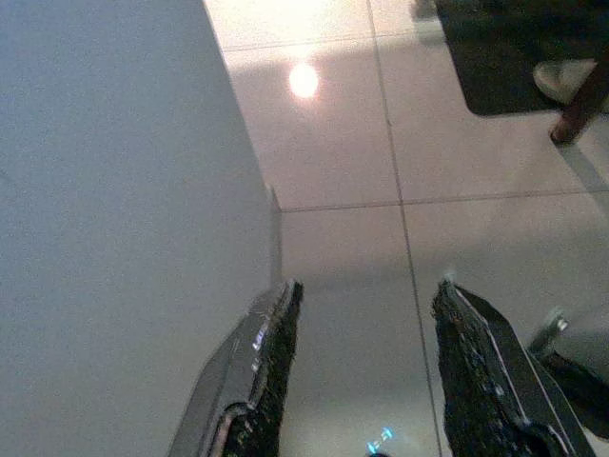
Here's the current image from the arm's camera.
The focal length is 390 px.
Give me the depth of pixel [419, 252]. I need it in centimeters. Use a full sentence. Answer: Along the camera's viewing axis, pixel [419, 252] is 83.6 centimeters out.
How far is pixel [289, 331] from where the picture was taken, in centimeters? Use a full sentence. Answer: The distance between the lens and pixel [289, 331] is 9.7 centimeters.
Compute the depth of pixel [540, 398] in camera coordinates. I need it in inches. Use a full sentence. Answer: Seen from the camera, pixel [540, 398] lies at a depth of 2.7 inches.
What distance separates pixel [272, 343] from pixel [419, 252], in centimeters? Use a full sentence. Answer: Between pixel [272, 343] and pixel [419, 252], the distance is 79.3 centimeters.
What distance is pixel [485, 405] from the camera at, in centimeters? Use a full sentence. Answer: In this image, the depth of pixel [485, 405] is roughly 7.2 centimeters.
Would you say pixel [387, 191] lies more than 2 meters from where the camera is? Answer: Nope.
